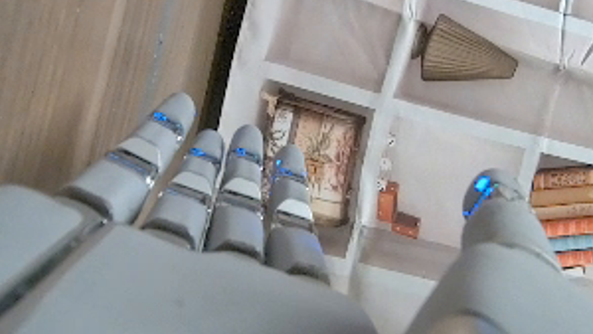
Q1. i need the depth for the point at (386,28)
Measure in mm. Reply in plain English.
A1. Its depth is about 511 mm.

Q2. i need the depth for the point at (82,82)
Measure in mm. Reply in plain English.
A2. Its depth is about 198 mm.

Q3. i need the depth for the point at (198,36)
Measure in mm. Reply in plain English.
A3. Its depth is about 409 mm.

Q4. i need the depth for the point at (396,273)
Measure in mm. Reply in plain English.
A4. Its depth is about 527 mm.

